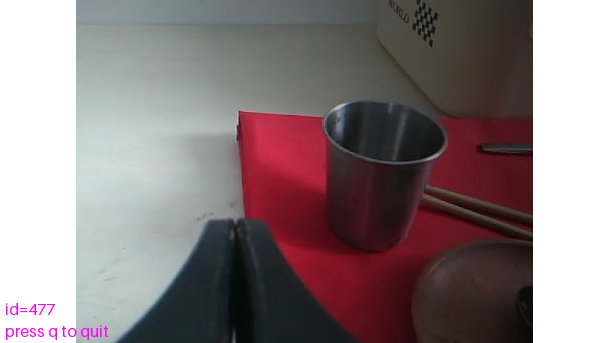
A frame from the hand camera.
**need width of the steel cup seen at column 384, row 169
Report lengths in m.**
0.062

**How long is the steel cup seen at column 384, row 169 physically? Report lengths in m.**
0.097

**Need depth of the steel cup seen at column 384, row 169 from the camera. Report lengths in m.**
0.301

